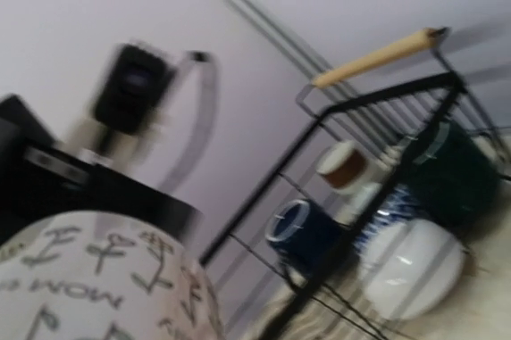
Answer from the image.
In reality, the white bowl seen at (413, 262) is 10.1 cm wide.
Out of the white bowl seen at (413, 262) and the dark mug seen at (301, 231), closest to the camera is the white bowl.
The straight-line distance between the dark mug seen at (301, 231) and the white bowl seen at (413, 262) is 18.6 cm.
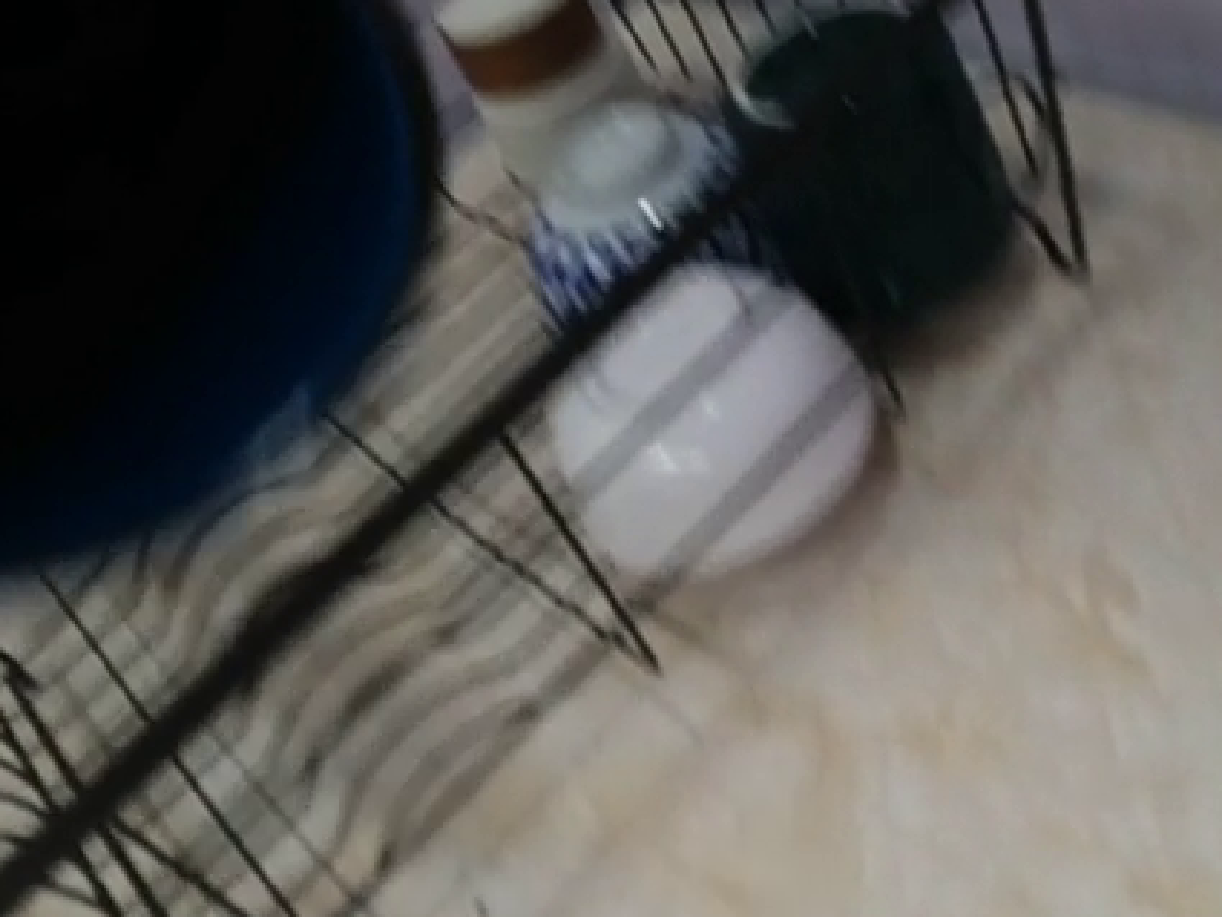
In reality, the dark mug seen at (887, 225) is 8.2 cm wide.
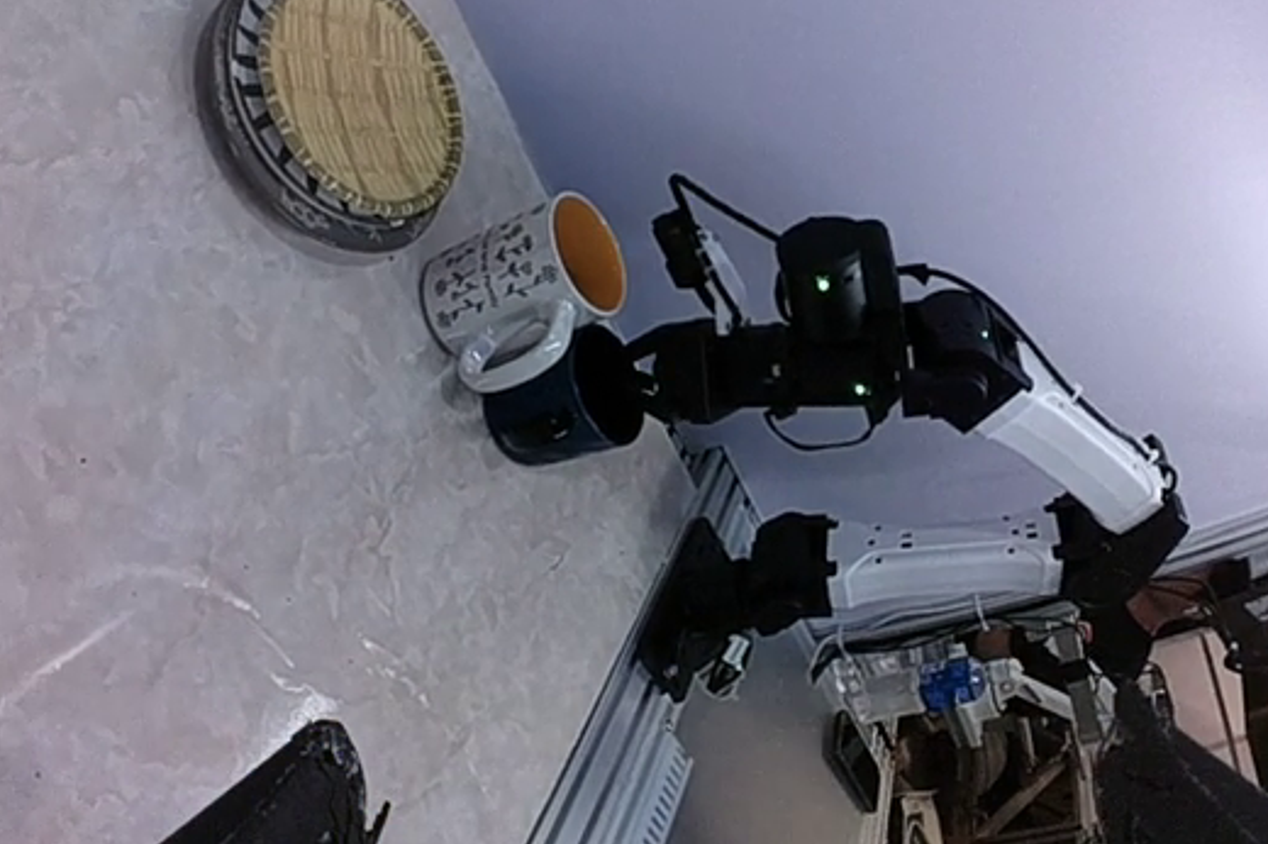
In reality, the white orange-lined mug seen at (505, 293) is 14.0 cm wide.
